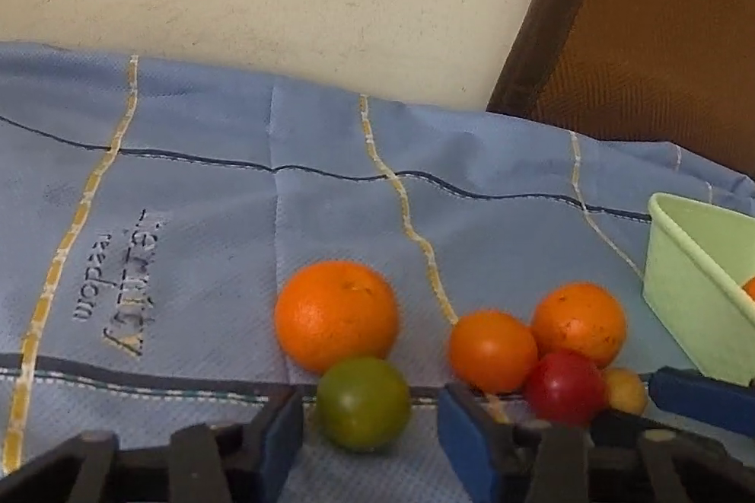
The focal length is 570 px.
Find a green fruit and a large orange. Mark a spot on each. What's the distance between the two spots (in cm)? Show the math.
Green fruit: at (364, 404), depth ≈ 15.2 cm
Large orange: at (337, 316), depth ≈ 17.0 cm
Difference in the image plane ≈ 2.4 cm
Depth difference = 17.0 − 15.2 = 1.8 cm
Distance = √(difference in the image plane² + depth difference²) = √(2.4² + 1.8²) = 3.0 cm
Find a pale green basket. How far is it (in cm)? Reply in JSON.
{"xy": [701, 269], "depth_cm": 24.3}
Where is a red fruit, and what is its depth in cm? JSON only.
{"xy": [565, 387], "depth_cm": 18.5}
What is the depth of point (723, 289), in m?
0.229
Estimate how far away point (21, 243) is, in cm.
18.4
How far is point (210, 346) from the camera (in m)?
0.177
